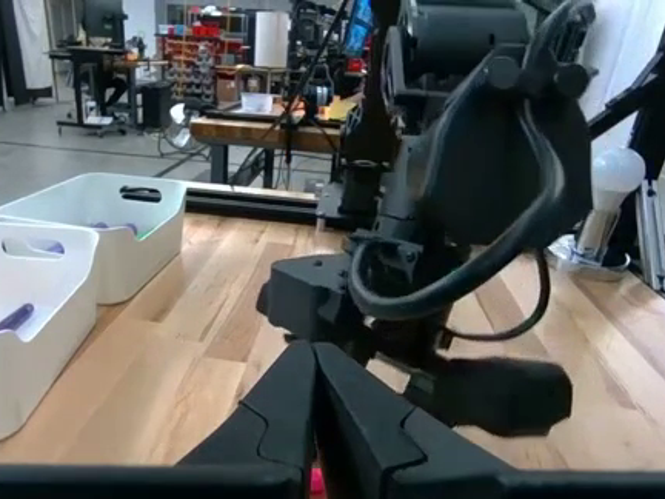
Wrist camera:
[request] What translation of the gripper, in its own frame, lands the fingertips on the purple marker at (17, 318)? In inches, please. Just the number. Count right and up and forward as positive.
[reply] [-9.5, -4.9, 12.1]
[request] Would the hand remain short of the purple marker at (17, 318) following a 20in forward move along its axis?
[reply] Nope
